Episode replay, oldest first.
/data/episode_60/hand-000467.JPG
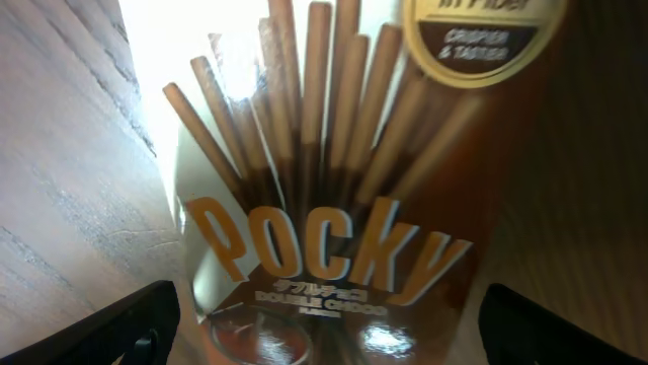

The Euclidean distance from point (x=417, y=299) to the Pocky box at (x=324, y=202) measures 4 centimetres.
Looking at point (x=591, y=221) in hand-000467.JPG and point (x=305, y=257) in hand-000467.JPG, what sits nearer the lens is point (x=305, y=257) in hand-000467.JPG.
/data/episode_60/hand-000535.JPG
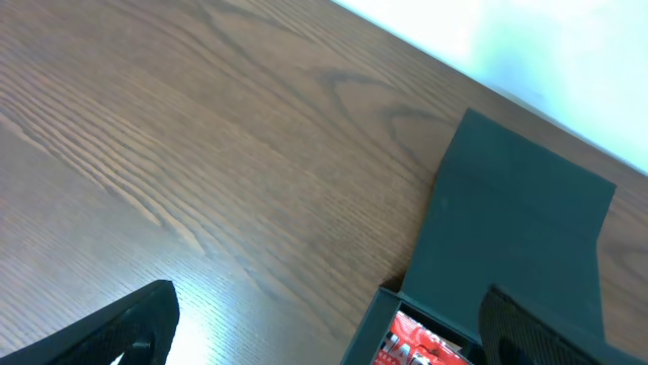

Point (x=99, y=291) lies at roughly 35 centimetres from the camera.
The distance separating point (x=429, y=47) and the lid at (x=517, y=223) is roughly 24 centimetres.
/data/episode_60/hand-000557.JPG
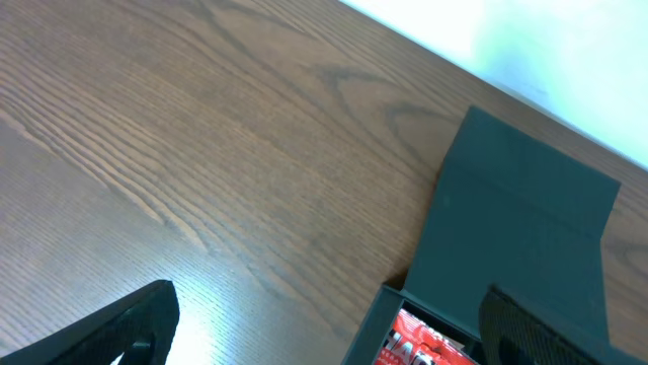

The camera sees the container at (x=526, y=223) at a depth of 37 centimetres.
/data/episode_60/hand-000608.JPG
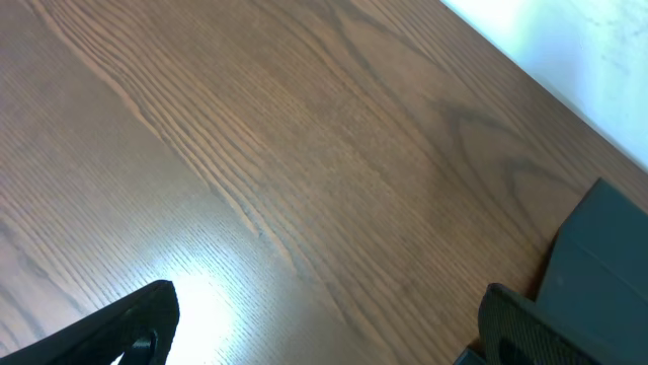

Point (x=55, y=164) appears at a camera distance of 38 centimetres.
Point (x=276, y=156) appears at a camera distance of 38 centimetres.
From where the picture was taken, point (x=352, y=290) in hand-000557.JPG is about 36 centimetres away.
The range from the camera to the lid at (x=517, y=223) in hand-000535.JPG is 37 centimetres.
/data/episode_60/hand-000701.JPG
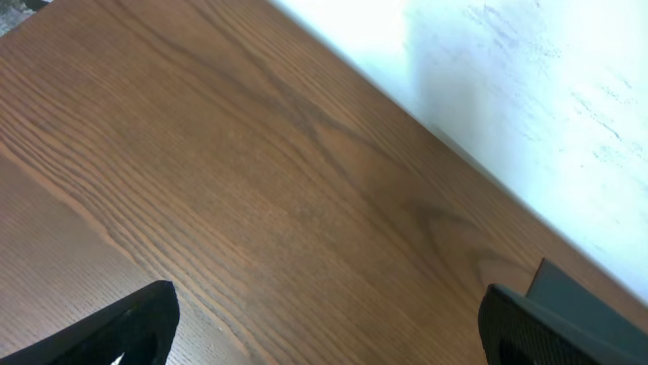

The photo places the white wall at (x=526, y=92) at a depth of 34 centimetres.
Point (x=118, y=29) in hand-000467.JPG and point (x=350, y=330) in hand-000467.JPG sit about 10 centimetres from each other.
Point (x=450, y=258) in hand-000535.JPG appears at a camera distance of 32 centimetres.
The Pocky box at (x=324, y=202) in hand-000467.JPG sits 7 centimetres from the camera.
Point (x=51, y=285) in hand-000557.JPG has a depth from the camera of 35 centimetres.
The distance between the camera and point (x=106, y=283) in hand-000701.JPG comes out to 34 centimetres.
